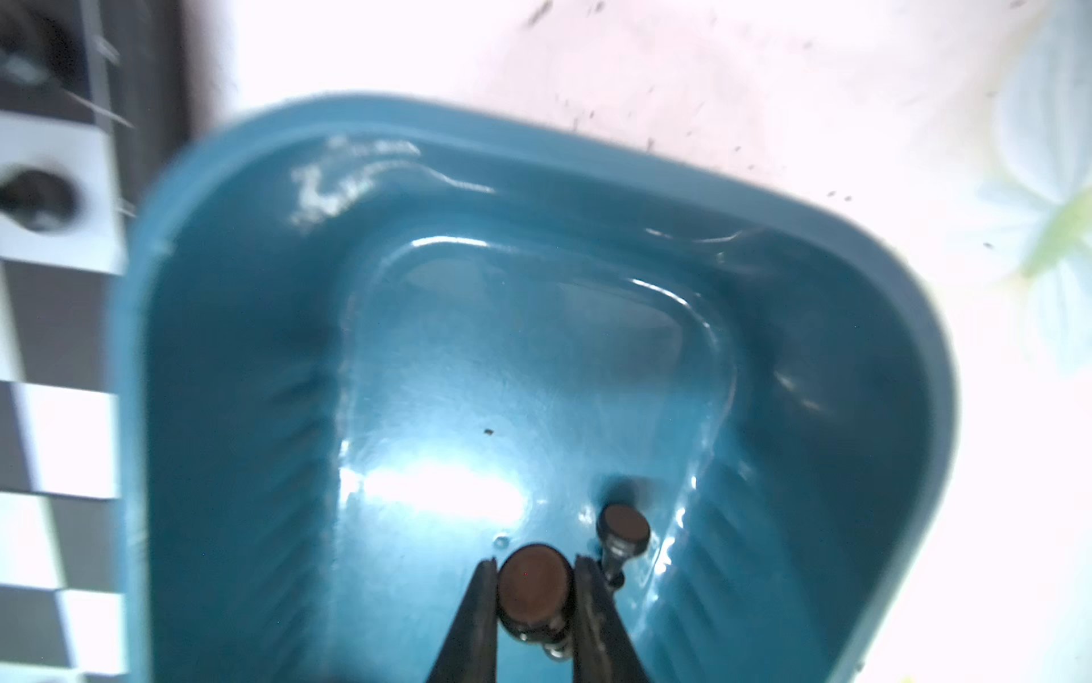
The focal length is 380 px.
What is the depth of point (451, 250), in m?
0.124
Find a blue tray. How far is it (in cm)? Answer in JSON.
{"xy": [456, 325], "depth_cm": 13.1}
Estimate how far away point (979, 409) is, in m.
0.146
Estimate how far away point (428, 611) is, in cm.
16.0
